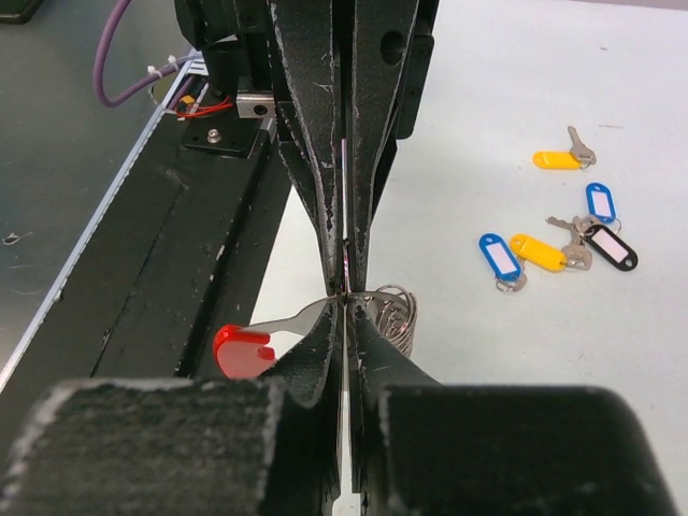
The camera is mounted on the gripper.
The blue-tagged key at (600,203) vs. the yellow-tagged key at (531,249): which is closer to the gripper fingertips?
(A) the yellow-tagged key
(B) the blue-tagged key
A
If the goal is clearance from the small silver key at (584,155), is the correct sideways move for the gripper right or left?
(A) right
(B) left
B
Are the robot's fingers to the left of the yellow key at (550,160)?
(A) Yes
(B) No
A
Is the yellow key at (550,160) down or up from the yellow-tagged key at (531,249) as it appears in the image?
(A) up
(B) down
A
